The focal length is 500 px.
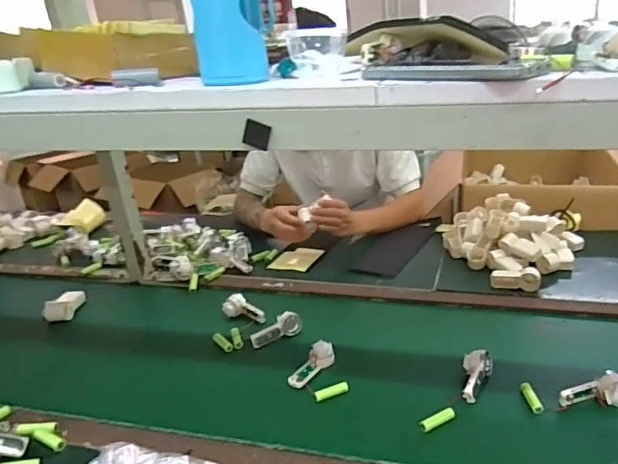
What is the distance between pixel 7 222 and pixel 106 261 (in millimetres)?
540

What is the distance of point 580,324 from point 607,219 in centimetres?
44.2

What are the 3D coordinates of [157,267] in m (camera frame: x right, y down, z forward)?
(-0.353, 0.083, 1.223)

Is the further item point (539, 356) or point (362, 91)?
point (539, 356)

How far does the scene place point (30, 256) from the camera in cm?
148.2

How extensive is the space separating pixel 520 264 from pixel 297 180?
27.64 inches

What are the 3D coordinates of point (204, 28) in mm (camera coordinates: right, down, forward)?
(-102, -202, 513)

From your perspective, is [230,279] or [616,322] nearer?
[616,322]

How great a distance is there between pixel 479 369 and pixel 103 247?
3.313ft

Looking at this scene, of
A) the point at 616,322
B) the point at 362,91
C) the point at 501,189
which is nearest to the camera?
the point at 362,91

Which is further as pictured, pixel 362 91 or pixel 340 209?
pixel 340 209

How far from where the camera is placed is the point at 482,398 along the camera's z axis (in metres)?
0.69

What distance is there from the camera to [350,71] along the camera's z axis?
526 mm

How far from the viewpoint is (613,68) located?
402mm

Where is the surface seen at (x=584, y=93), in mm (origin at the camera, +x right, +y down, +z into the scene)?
(226, -114, 387)

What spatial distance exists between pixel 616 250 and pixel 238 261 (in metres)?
0.94

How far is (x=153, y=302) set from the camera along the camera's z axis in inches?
43.31

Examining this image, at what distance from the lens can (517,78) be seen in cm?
40.0

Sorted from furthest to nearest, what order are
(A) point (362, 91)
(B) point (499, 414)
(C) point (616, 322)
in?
(C) point (616, 322)
(B) point (499, 414)
(A) point (362, 91)

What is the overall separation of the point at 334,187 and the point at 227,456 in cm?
89.8

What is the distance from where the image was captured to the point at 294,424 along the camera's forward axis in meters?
0.70

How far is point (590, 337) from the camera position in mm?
857

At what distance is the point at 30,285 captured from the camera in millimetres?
1258
